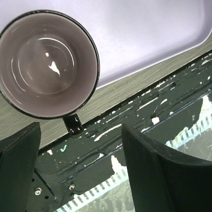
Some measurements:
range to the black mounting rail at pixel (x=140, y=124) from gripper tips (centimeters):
16.5
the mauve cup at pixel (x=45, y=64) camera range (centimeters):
21.6
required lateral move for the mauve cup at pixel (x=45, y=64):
left
